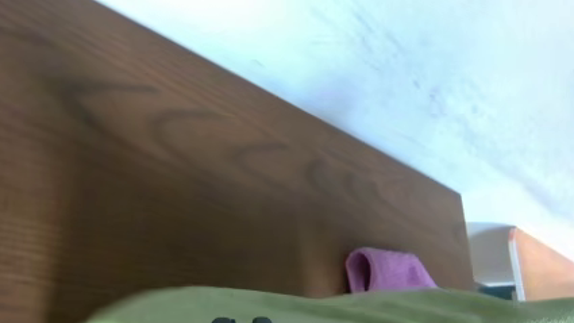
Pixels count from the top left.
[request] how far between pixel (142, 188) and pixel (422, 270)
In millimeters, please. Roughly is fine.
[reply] approx. 494 millimetres
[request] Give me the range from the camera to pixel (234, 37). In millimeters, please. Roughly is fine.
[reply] approx. 495 millimetres
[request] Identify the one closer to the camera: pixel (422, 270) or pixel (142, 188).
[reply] pixel (142, 188)
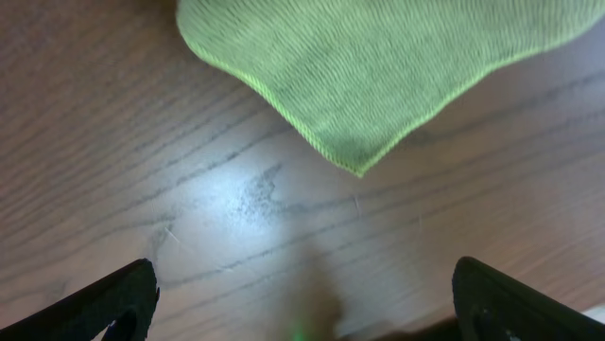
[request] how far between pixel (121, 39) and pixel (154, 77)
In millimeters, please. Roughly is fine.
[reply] approx. 20 millimetres
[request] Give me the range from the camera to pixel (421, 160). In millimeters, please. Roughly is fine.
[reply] approx. 178 millimetres
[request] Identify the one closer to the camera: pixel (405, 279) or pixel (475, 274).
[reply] pixel (475, 274)
